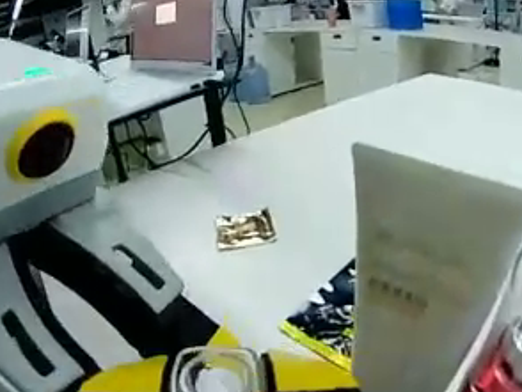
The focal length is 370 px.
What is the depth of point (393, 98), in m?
0.794
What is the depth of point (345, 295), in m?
0.295
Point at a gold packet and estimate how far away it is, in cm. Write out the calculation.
Pixel: (253, 227)
Opposite edges: (217, 234), (273, 225)
Size in pixels = √((273 - 217)² + (234 - 225)²) = 57 px
True size ≈ 6.4 cm
Depth = focal length · true size / size in pixels = 370 · 6.4 / 57 = 41.5 cm
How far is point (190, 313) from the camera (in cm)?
14.5
